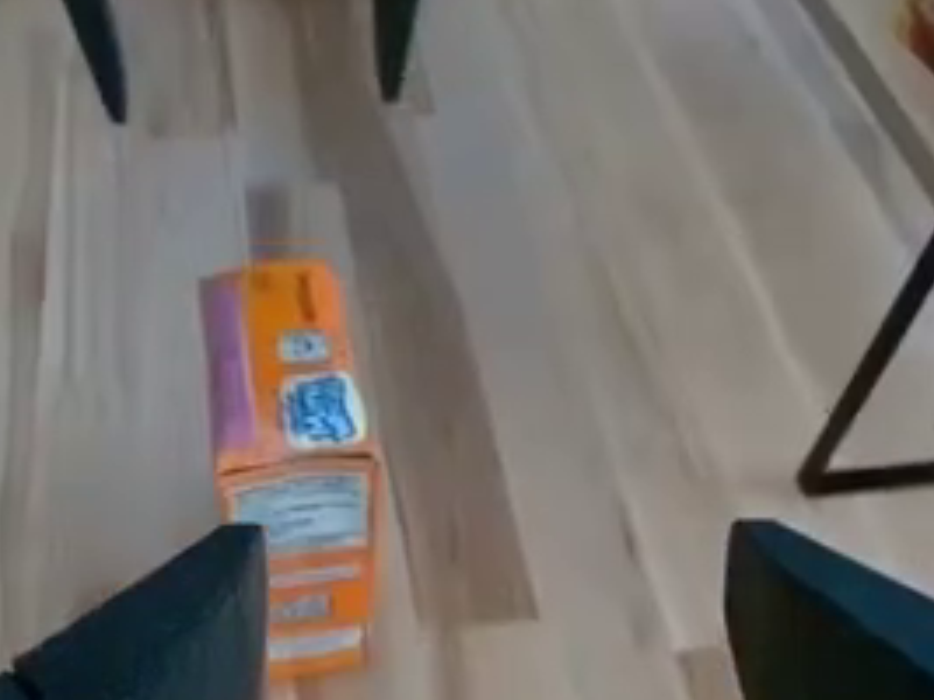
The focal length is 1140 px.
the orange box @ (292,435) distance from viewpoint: 29 centimetres.
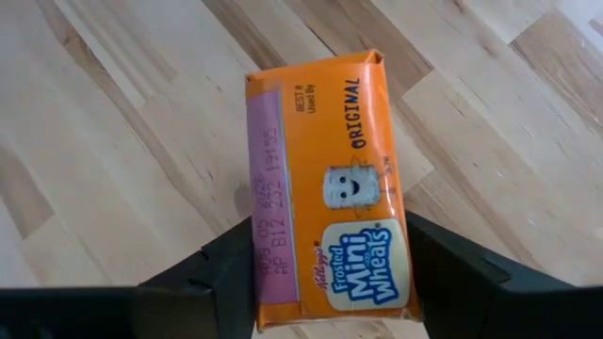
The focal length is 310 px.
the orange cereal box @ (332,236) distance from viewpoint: 8 centimetres.
